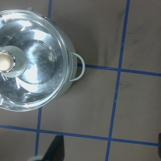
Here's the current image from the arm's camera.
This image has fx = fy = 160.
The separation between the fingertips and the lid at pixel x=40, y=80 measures 13 inches.
